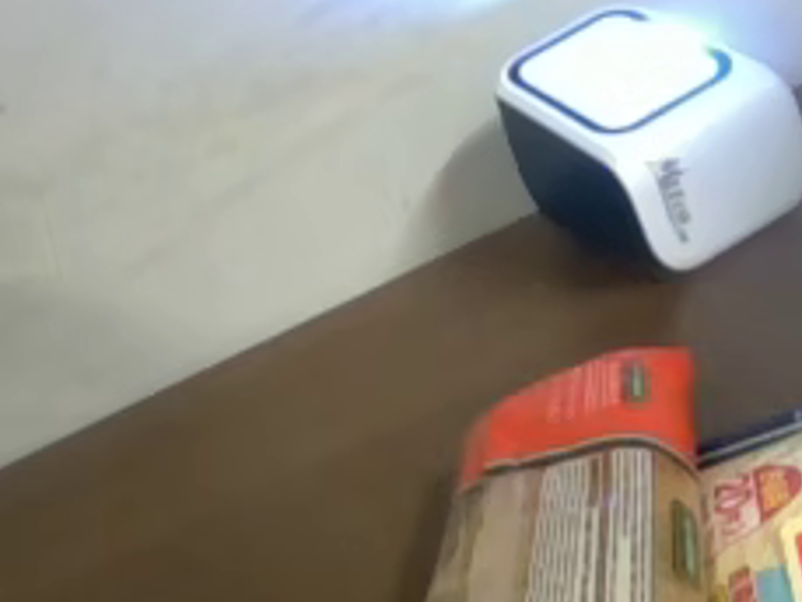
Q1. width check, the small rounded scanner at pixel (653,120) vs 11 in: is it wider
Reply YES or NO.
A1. NO

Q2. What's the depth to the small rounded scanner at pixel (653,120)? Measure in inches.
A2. approx. 18.8 in

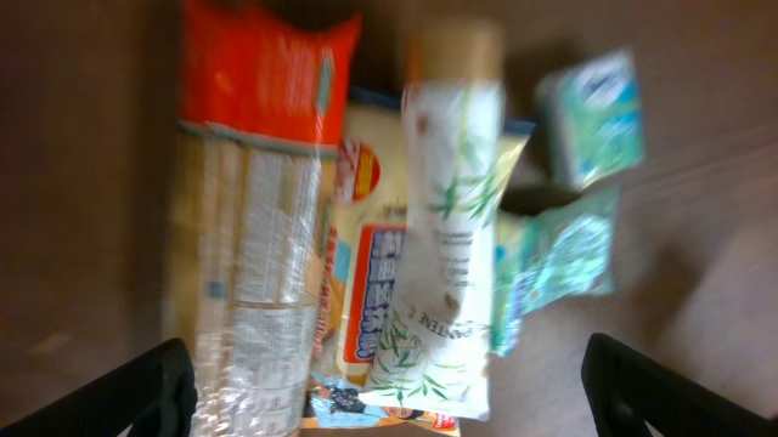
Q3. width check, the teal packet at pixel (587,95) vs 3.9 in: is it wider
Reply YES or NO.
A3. NO

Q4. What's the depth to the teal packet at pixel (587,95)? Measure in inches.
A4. approx. 9.2 in

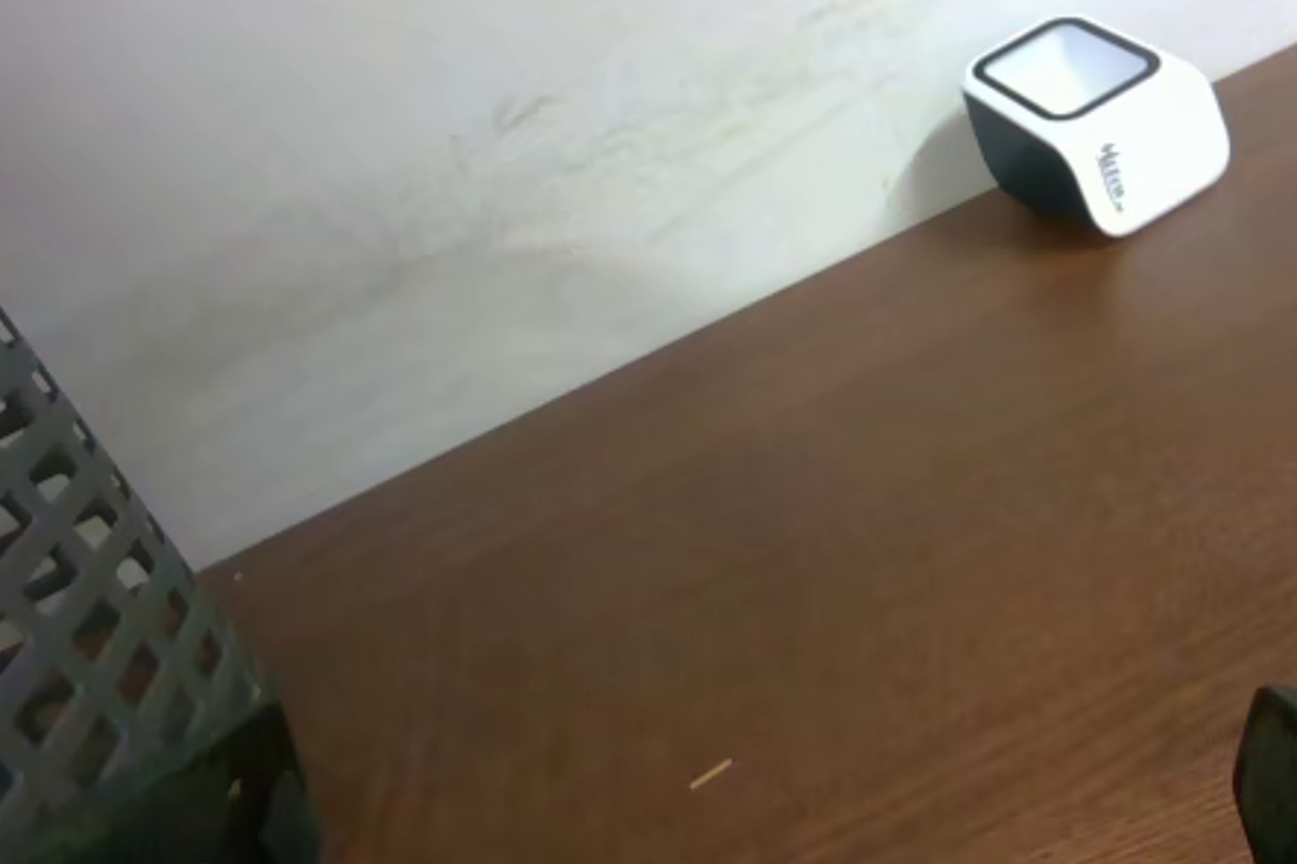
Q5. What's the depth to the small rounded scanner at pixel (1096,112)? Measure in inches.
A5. approx. 18.6 in

